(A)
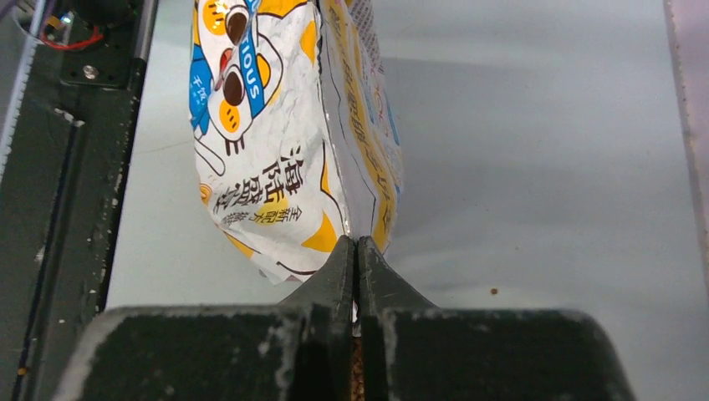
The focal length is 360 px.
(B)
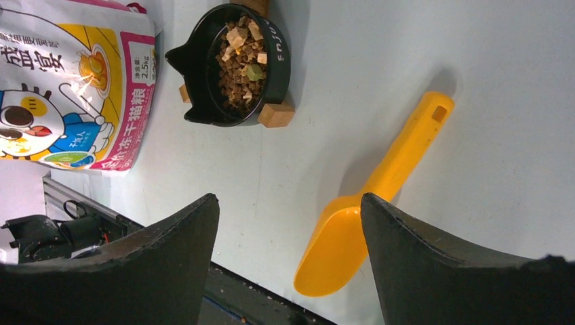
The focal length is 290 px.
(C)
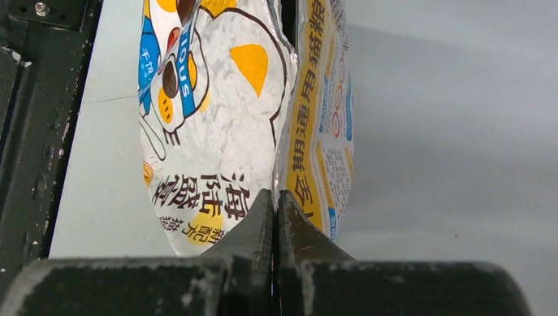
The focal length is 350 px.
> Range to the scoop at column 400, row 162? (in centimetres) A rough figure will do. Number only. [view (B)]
24
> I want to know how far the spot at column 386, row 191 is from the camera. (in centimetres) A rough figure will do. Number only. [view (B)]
25
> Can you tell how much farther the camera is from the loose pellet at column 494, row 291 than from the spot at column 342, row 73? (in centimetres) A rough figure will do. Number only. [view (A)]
22
